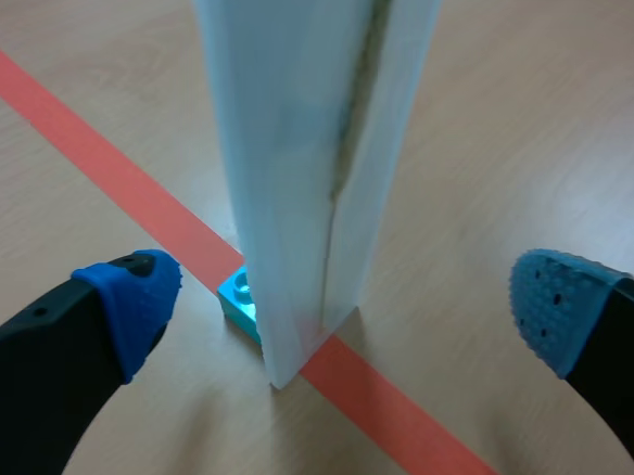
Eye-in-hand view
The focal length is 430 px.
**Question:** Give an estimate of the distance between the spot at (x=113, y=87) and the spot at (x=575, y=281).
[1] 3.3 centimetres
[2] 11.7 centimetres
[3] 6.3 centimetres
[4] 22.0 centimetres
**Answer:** 4

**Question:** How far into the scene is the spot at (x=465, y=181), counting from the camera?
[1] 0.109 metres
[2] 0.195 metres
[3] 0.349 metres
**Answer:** 2

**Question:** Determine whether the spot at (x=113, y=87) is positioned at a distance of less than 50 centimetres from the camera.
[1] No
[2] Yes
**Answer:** 2

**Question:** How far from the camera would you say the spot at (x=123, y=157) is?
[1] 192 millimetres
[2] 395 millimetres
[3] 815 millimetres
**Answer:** 1

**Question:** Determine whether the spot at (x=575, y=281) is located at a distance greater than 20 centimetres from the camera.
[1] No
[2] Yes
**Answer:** 1

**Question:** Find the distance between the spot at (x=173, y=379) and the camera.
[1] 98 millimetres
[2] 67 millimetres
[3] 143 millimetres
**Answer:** 3

